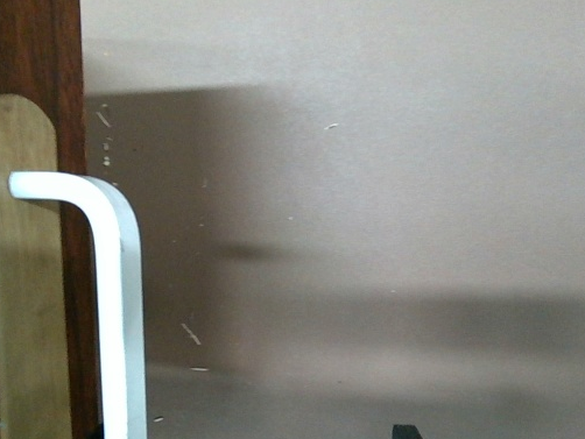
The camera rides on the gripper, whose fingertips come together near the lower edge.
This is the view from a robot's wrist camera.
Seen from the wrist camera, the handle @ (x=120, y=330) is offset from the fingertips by 1.4 in left.
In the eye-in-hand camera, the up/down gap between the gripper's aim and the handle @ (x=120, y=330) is 1.9 in up.
